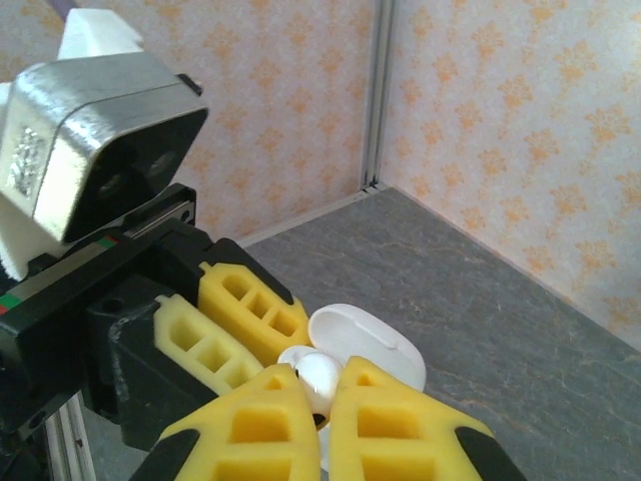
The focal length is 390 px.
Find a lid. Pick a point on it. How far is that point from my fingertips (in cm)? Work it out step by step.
Where the fingertips would meet: pixel (326, 384), depth ≈ 9.3 cm
Lid: pixel (344, 330), depth ≈ 14.0 cm
Forward = object depth − fingertip depth = 14.0 − 9.3 = 4.7 cm
Right of the fingertips ≈ 0.7 cm
Down from the fingertips ≈ -0.2 cm
Distance = √(forward² + right² + down²) = √(4.7² + 0.7² + (-0.2)²) = 4.8 cm
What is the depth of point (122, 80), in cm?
9.3
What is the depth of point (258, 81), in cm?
68.6
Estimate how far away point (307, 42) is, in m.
0.70
